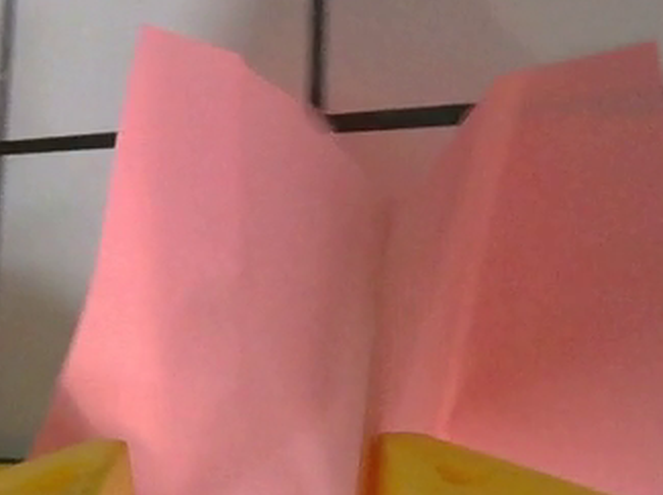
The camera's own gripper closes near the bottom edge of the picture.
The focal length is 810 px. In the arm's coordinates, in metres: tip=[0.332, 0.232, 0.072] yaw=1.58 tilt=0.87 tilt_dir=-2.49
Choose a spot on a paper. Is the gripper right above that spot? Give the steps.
Paper: at (280, 316)
Spot straight below the gripper: (441, 429)
Error right in the picture ~ -0.027 m
Error up in the picture ~ 0.020 m
Picture right, in the arm's axes = (cos(yaw), sin(yaw)) = (cos(1.58), sin(1.58)) = (-0.009, 1.000)
Picture up, in the arm's axes = (-sin(yaw), cos(yaw)) = (-1.000, -0.009)
Move = error right * picture right + error up * picture up = -0.027 * (-0.009, 1.000) + 0.020 * (-1.000, -0.009) = (-0.020, -0.027) m
New position = tip + move = (0.332, 0.232) + (-0.020, -0.027) = (0.312, 0.205) m
Distance to move = sqrt((-0.020)**2 + (-0.027)**2) = 0.034 m
Lined up (within 0.02 m)? 0.034 >= 0.02, so no
